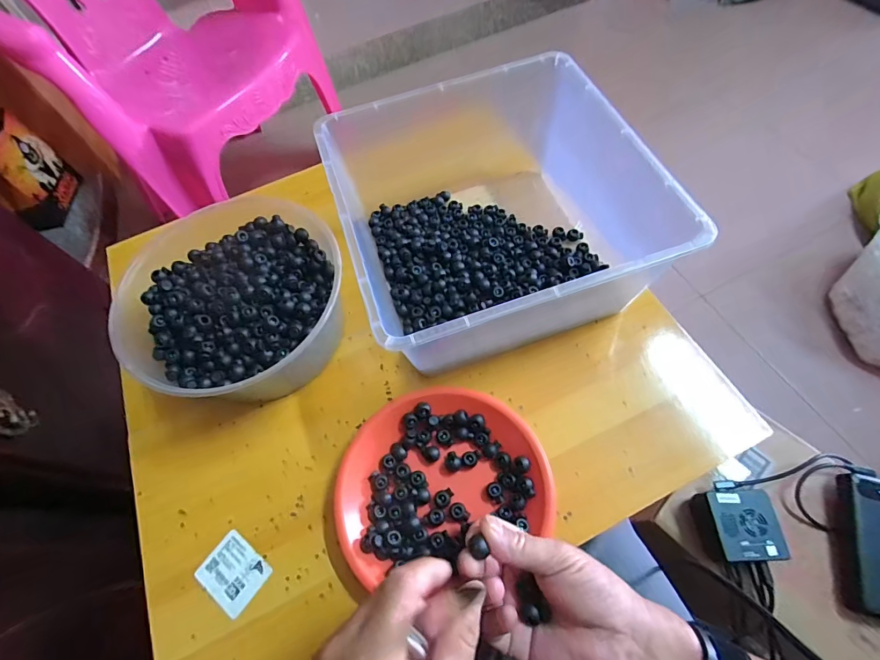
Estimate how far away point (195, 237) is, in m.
0.418
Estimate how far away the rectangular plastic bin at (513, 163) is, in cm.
47.7
